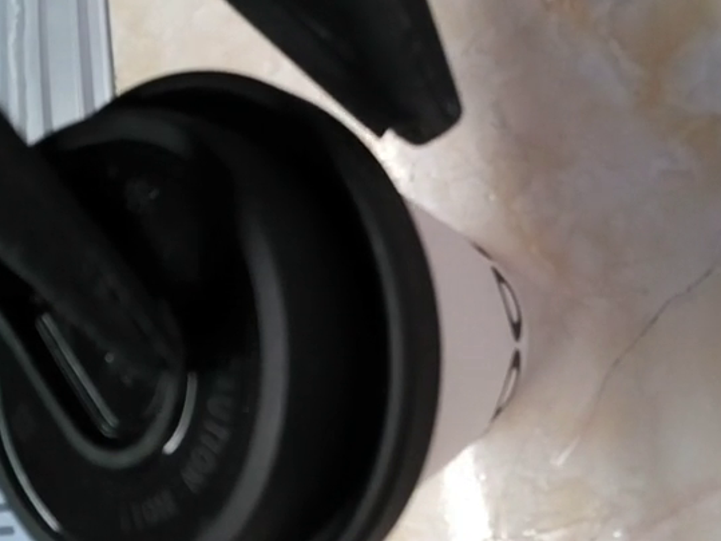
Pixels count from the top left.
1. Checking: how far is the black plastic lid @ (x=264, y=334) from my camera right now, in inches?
Somewhere near 3 inches.
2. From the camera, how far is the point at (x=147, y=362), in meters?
Estimated at 0.08 meters.
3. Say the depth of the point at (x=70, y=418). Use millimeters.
It's about 94 millimeters away.
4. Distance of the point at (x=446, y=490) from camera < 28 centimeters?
Yes
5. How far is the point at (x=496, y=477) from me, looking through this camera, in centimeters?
It's 19 centimeters away.
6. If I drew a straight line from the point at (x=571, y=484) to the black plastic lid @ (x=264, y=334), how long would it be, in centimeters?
Around 13 centimeters, point to point.
